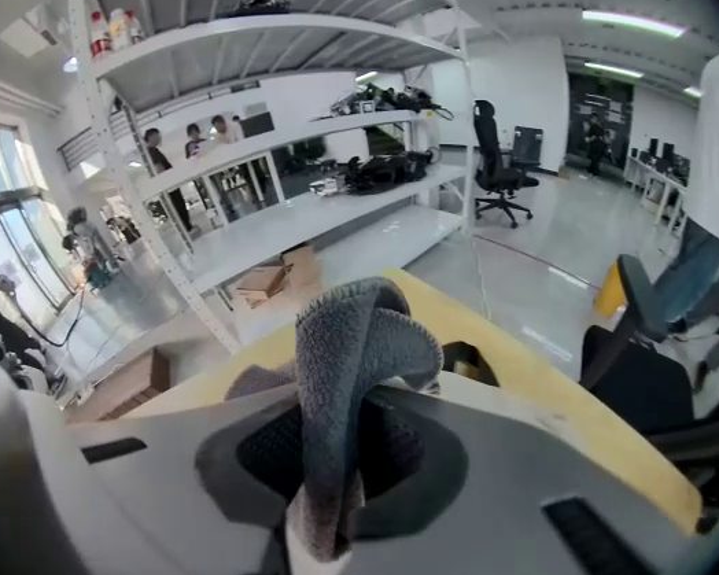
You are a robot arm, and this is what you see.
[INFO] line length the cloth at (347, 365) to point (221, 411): 2.0 inches.
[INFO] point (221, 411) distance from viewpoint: 2.4 inches.
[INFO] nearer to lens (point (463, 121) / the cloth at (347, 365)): The cloth at (347, 365).
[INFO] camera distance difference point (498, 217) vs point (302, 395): 76.0 inches.
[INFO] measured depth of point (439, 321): 10.7 inches.
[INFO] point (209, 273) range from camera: 25.3 inches.
